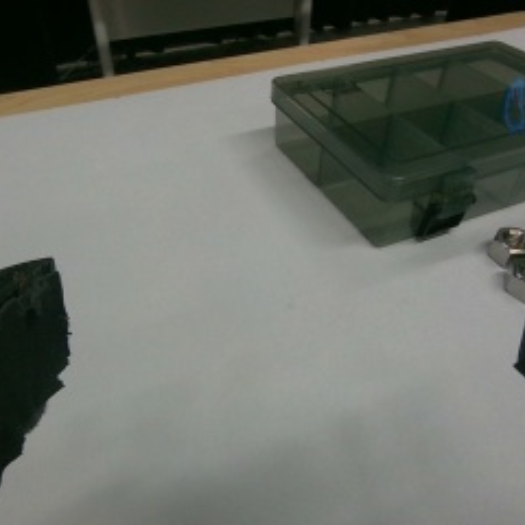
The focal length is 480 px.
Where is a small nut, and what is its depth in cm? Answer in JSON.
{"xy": [512, 246], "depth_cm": 24.3}
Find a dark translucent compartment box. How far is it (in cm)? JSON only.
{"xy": [410, 156], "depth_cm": 24.2}
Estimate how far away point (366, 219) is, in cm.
26.1
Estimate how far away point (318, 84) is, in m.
0.325
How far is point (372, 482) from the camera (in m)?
0.166
